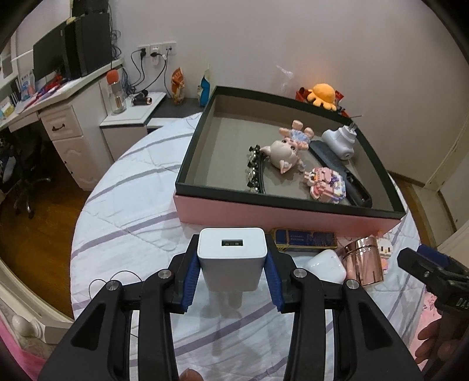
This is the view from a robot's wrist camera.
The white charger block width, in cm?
approx. 3.7 centimeters

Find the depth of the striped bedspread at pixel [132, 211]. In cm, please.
approx. 18.1 centimeters

